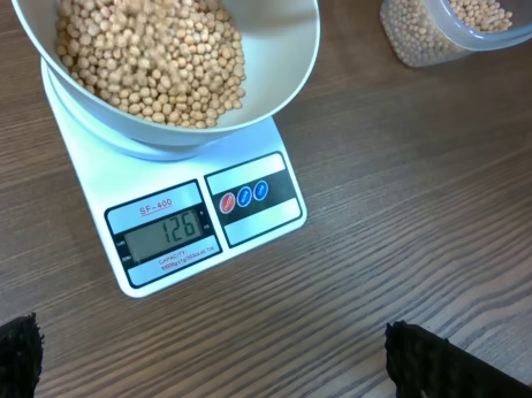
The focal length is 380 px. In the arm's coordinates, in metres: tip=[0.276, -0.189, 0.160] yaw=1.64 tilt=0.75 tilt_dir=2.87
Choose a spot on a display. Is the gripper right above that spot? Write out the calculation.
Display: at (167, 234)
Where the gripper would land: (148, 313)
Offset right in the image ~ 0.009 m
Offset up in the image ~ 0.053 m
Image right, in the arm's axes = (cos(yaw), sin(yaw)) = (cos(1.64), sin(1.64)) = (-0.069, 0.998)
Image up, in the arm's axes = (-sin(yaw), cos(yaw)) = (-0.998, -0.069)
Move = offset right * image right + offset up * image up = 0.009 * (-0.069, 0.998) + 0.053 * (-0.998, -0.069) = (-0.054, 0.005) m
New position = tip + move = (0.276, -0.189) + (-0.054, 0.005) = (0.222, -0.184) m
Distance to move = sqrt((-0.054)**2 + 0.005**2) = 0.054 m
Lined up (within 0.02 m)? 0.054 >= 0.02, so no
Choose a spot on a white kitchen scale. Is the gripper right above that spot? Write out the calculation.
White kitchen scale: at (192, 203)
Where the gripper would land: (148, 313)
Offset right in the image ~ 0.025 m
Offset up in the image ~ 0.075 m
Image right, in the arm's axes = (cos(yaw), sin(yaw)) = (cos(1.64), sin(1.64)) = (-0.069, 0.998)
Image up, in the arm's axes = (-sin(yaw), cos(yaw)) = (-0.998, -0.069)
Move = offset right * image right + offset up * image up = 0.025 * (-0.069, 0.998) + 0.075 * (-0.998, -0.069) = (-0.077, 0.020) m
New position = tip + move = (0.276, -0.189) + (-0.077, 0.020) = (0.199, -0.169) m
Distance to move = sqrt((-0.077)**2 + 0.020**2) = 0.080 m
Lined up (within 0.02 m)? 0.080 >= 0.02, so no
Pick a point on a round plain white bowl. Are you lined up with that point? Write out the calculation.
Round plain white bowl: at (276, 23)
Where the gripper would land: (148, 313)
Offset right in the image ~ 0.067 m
Offset up in the image ~ 0.191 m
Image right, in the arm's axes = (cos(yaw), sin(yaw)) = (cos(1.64), sin(1.64)) = (-0.069, 0.998)
Image up, in the arm's axes = (-sin(yaw), cos(yaw)) = (-0.998, -0.069)
Move = offset right * image right + offset up * image up = 0.067 * (-0.069, 0.998) + 0.191 * (-0.998, -0.069) = (-0.195, 0.054) m
New position = tip + move = (0.276, -0.189) + (-0.195, 0.054) = (0.081, -0.135) m
Distance to move = sqrt((-0.195)**2 + 0.054**2) = 0.202 m
Lined up (within 0.02 m)? 0.202 >= 0.02, so no
